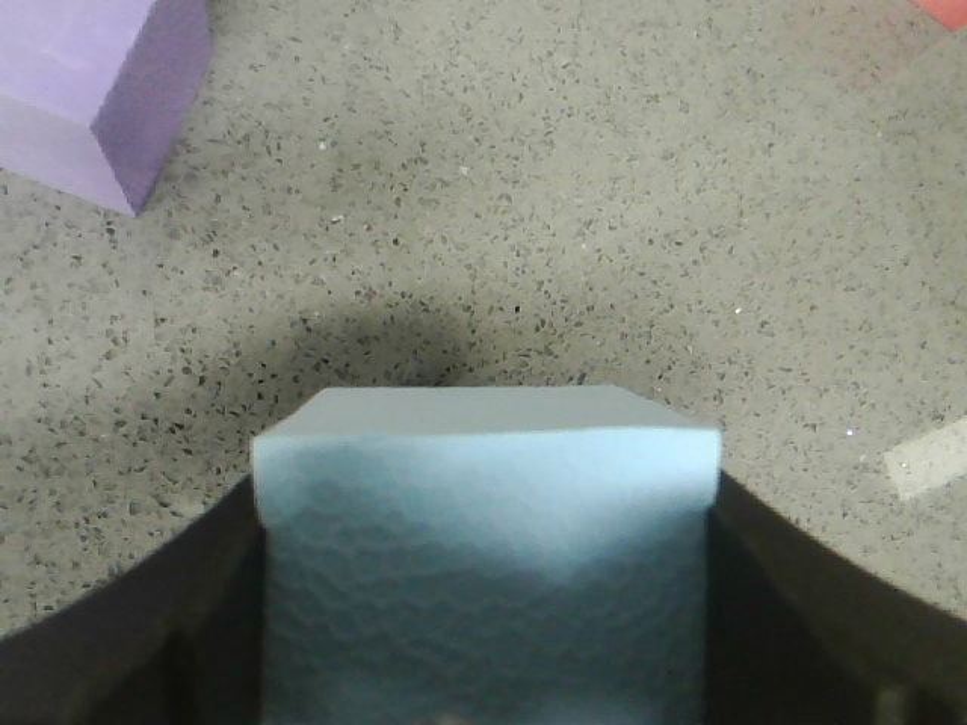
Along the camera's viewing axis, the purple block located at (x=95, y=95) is 0.166 meters out.
